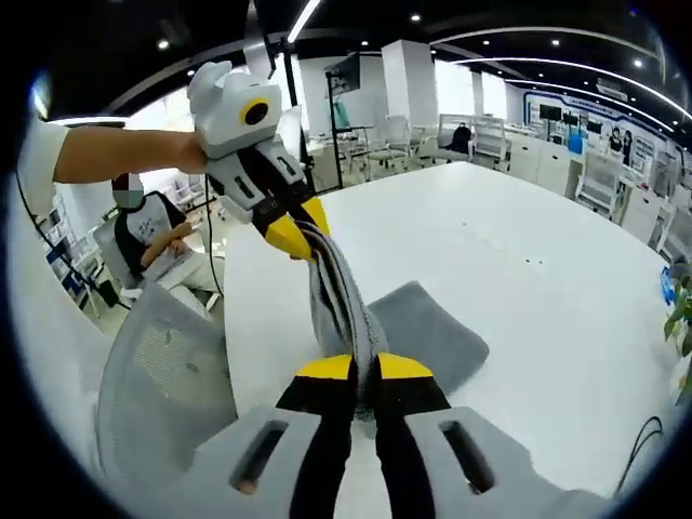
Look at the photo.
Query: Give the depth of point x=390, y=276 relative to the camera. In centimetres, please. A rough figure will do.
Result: 43cm
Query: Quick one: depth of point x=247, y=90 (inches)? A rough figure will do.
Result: 5in
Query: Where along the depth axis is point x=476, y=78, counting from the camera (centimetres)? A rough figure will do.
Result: 441cm
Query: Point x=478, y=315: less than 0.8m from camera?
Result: yes
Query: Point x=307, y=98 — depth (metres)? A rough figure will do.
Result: 3.86m
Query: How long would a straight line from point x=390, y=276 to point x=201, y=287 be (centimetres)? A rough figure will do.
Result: 89cm
